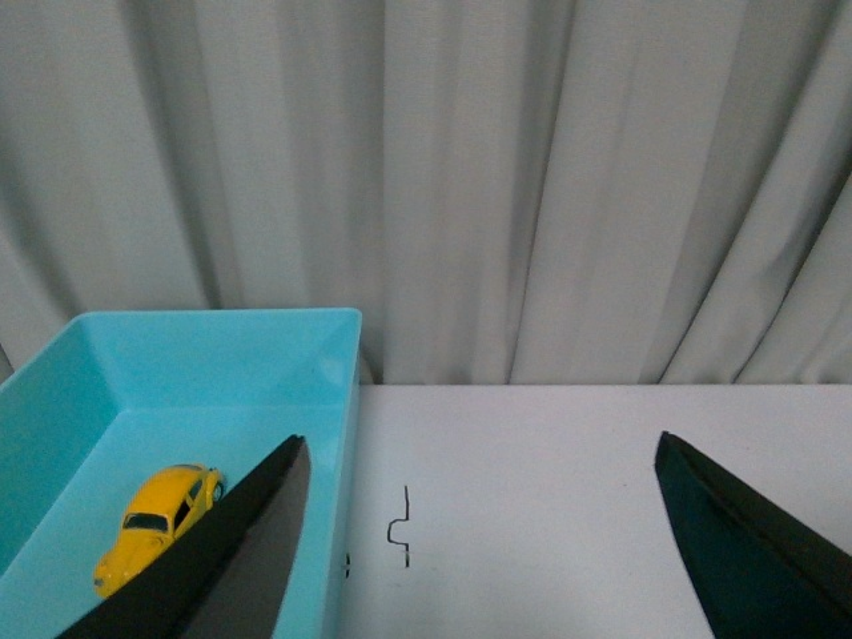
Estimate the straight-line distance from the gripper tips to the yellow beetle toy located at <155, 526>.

0.316 m

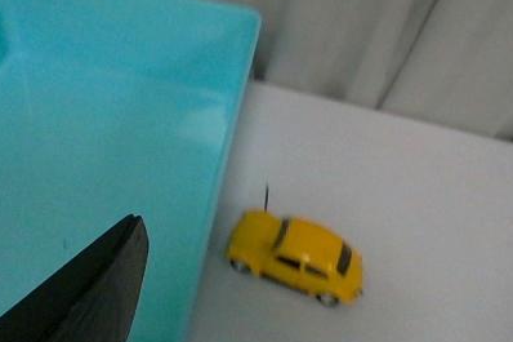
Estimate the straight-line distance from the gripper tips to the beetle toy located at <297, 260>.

0.277 m

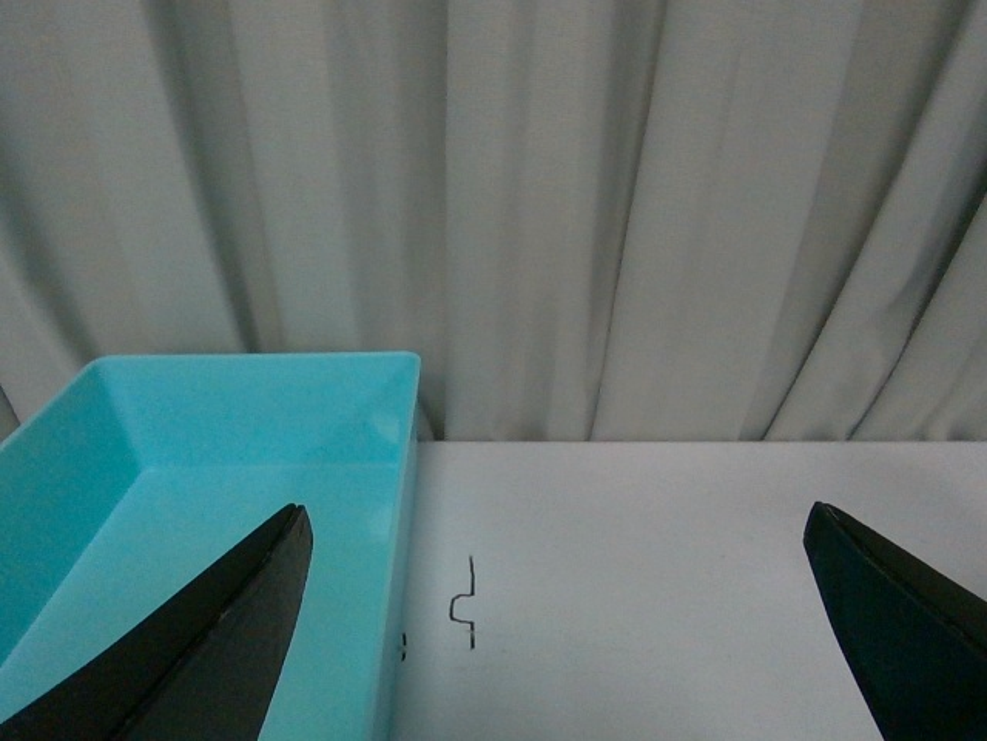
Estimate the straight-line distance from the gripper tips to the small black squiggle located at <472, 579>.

0.329 m

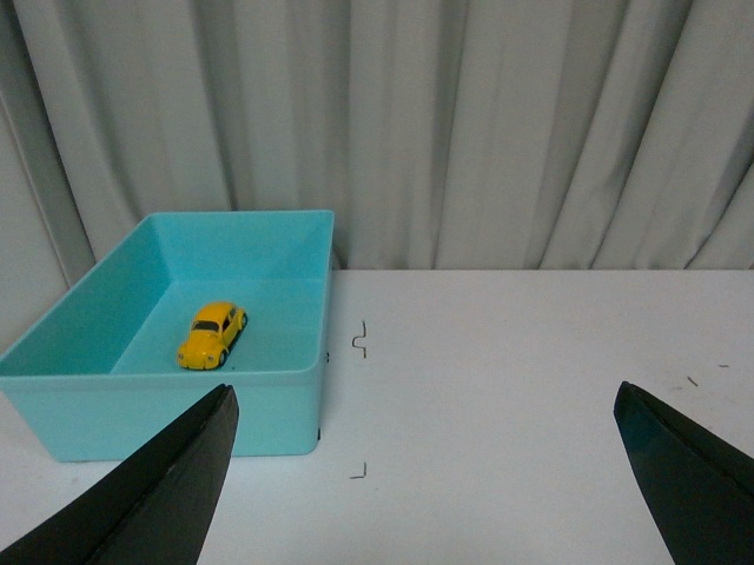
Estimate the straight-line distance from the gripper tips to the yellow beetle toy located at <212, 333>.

0.411 m

